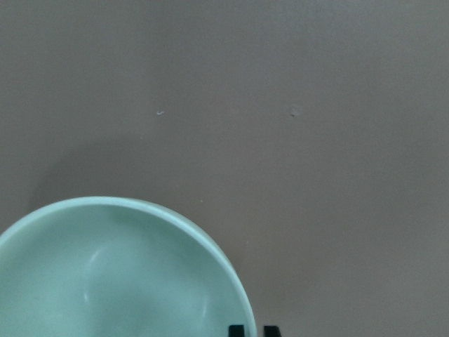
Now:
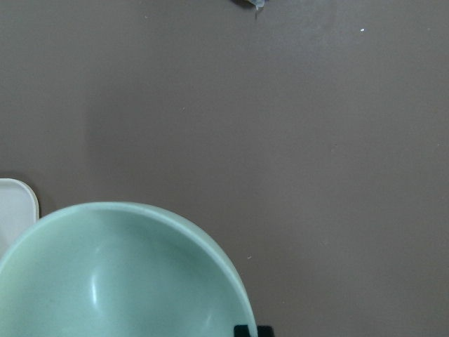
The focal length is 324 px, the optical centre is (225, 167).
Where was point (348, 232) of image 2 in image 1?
[342, 101]
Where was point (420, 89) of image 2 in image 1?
out of view
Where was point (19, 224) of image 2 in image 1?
out of view
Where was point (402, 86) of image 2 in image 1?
out of view
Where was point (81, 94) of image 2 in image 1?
out of view
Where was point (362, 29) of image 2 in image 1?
out of view
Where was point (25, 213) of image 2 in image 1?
out of view
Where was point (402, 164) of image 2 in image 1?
out of view
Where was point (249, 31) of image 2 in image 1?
out of view
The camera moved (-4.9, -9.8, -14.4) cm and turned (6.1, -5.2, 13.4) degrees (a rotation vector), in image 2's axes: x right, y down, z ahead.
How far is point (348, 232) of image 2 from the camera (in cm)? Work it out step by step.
Same point in image 1: (342, 101)
Lens distortion: small
Corrected for the turn = (342, 101) rotated by (-6.1, 5.2, -13.4) degrees = (358, 105)
Shift in y = 105 − 232 = -127 px
Pixels from centre = 105 − 167 = -62 px
Depth = (focal length × move down − pixels from centre × move ahead) / shift = (324 × (-9.8) − (-62) × (-14.4)) / (-127) = (-3175.2 − 892.8) / (-127) = -4068 / (-127) = 32.0 cm
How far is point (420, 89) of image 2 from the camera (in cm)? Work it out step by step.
Same point in image 1: out of view, so can't triangulate
Estimated depth ≈ 31.2 cm
